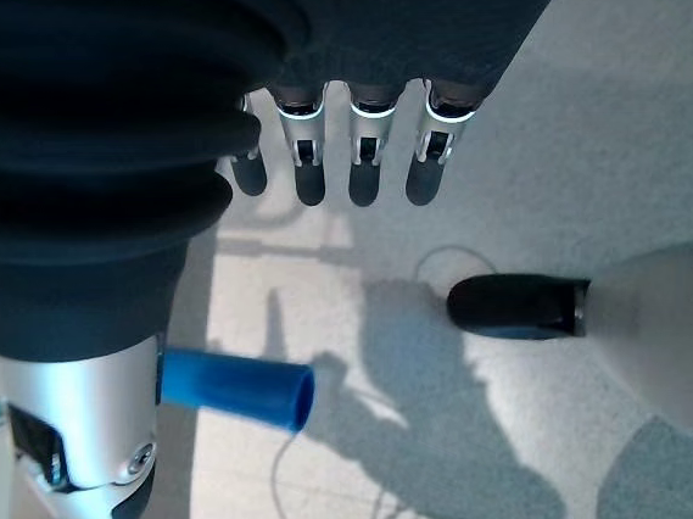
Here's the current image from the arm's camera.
**Estimate, in the real 3D scene, the distance from the spot at (434, 61) to the spot at (333, 222). Use centimetres. Digits only.**
44.8

**Estimate, in the real 3D scene, the distance from the spot at (469, 442) to the spot at (367, 353). Use centimetres. Digits only.**
16.1

**Estimate, in the real 3D scene, the distance from the spot at (491, 57) to the spot at (78, 459). Use centimetres. Digits only.**
14.0

**Depth reading at the spot at (554, 256)? Use centimetres. Digits only.**
48.0

**Checking: how far is the spot at (367, 353) from my camera right now? Use centimetres. Digits only.**
50.1

**Tell me how far into the scene the spot at (469, 442) sits, measured from the camera. Use centimetres. Digits only.**
46.6

**camera to the spot at (491, 57) distance pls
Use centimetres. Digits only.**
8.7

